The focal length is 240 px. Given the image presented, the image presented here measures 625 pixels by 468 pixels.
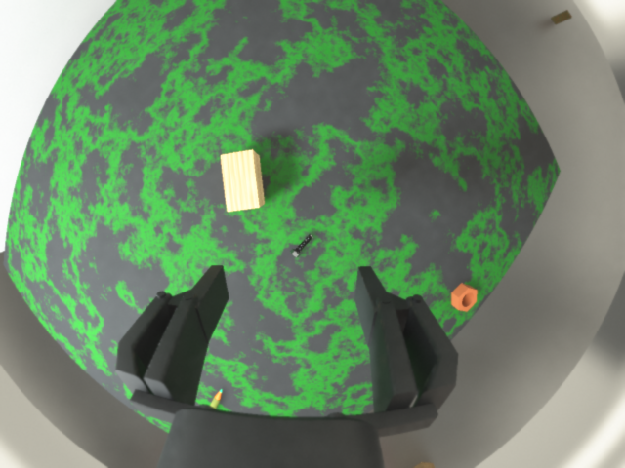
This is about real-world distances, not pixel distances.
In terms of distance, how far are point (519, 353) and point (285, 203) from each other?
2.19m

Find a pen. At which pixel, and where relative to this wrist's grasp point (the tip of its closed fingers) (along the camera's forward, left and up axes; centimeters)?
(216,400), offset (14.0, 12.5, -21.0)

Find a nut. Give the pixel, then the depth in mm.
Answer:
(468, 298), 277 mm

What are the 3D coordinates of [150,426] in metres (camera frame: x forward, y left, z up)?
(1.129, 1.210, -1.443)

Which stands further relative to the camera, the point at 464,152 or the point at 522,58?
the point at 522,58

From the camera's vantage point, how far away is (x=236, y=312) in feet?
0.85

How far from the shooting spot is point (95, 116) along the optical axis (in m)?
0.20

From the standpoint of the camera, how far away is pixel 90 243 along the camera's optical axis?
22.6 centimetres

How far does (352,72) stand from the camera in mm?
218

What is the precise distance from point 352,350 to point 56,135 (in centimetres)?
51.7

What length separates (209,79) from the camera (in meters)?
0.21

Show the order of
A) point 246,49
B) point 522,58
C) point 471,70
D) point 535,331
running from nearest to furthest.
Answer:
point 246,49, point 471,70, point 522,58, point 535,331

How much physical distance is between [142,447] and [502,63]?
3.92m

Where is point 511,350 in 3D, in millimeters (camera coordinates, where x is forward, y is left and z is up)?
(1248, -1486, -873)

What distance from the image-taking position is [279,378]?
0.28 metres

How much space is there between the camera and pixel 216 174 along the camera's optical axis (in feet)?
0.75

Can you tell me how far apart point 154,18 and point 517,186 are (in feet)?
1.79

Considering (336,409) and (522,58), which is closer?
(336,409)

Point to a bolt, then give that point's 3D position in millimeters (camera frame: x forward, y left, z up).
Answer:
[301,246], at (243, 11, -12)

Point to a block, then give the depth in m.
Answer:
[242,180], 0.192 m

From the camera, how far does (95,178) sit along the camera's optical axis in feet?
0.69
